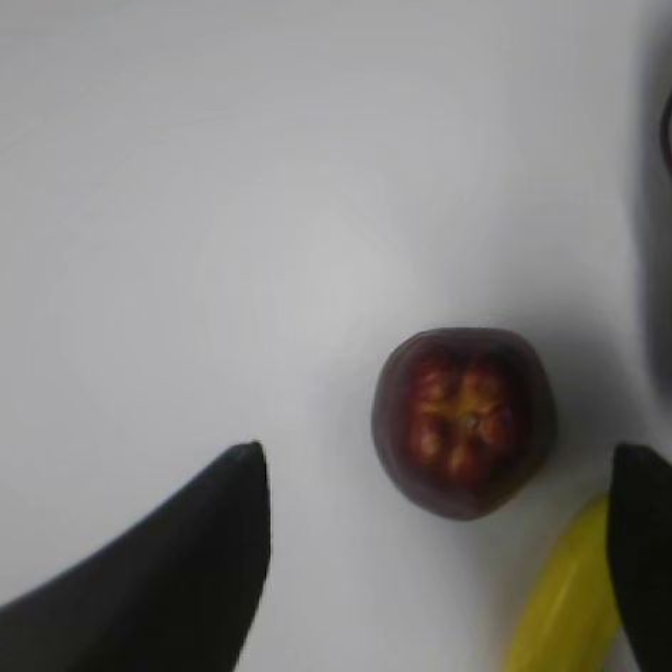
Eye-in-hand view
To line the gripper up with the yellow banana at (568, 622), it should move 5 cm right and 12 cm down.
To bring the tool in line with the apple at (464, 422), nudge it right.
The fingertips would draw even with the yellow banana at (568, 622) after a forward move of 10 cm.
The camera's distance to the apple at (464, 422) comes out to 23 cm.
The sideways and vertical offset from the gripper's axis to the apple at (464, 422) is 1 cm right and 4 cm down.
